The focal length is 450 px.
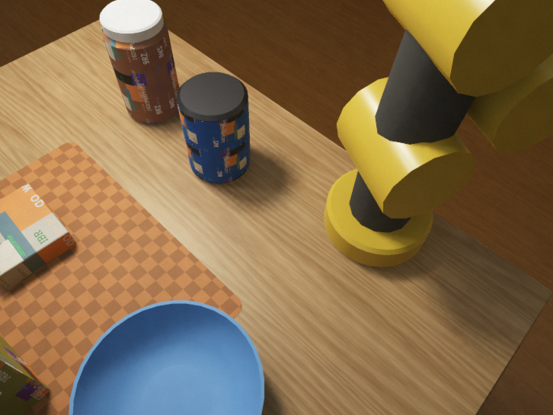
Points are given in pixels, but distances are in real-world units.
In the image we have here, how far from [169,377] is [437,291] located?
0.917ft

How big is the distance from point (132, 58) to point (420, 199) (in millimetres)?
344

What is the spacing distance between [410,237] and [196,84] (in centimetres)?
27.4

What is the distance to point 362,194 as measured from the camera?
442 millimetres

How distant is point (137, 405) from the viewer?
15.68 inches

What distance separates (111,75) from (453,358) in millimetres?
565

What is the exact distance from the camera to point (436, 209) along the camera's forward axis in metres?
1.311

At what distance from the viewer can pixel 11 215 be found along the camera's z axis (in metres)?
0.480

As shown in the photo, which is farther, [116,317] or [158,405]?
[116,317]

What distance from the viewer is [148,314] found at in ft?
1.345

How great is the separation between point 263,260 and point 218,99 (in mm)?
174

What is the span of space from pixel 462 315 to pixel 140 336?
1.034 feet

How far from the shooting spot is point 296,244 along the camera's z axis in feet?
1.636

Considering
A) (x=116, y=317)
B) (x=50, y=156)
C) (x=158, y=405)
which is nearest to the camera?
(x=158, y=405)

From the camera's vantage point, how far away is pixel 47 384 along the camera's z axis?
1.347 ft

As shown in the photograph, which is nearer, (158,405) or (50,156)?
(158,405)

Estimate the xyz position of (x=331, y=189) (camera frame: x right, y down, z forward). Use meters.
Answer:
(0.061, -0.019, 0.500)

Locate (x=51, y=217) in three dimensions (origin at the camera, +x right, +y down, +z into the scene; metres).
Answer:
(-0.235, 0.010, 0.479)

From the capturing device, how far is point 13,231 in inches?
18.47

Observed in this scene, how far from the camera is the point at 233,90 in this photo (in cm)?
47.4

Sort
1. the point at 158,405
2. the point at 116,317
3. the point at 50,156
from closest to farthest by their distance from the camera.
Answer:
the point at 158,405 < the point at 116,317 < the point at 50,156

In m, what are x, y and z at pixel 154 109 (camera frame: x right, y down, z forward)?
(-0.152, -0.123, 0.569)
